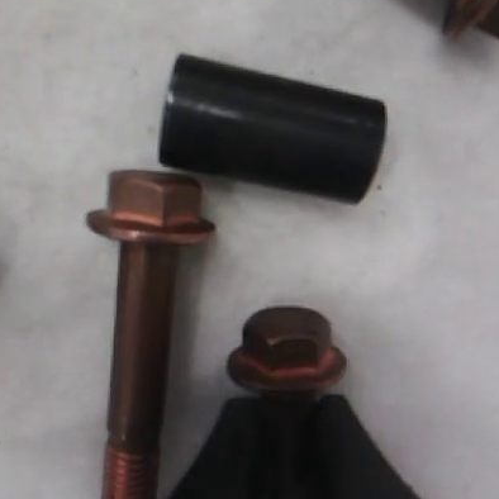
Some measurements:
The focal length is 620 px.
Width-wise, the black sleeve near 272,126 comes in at 1.6 cm.
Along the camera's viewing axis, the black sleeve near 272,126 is 9.1 cm out.
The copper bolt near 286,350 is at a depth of 9.8 cm.
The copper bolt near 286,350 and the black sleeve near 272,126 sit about 3.5 cm from each other.
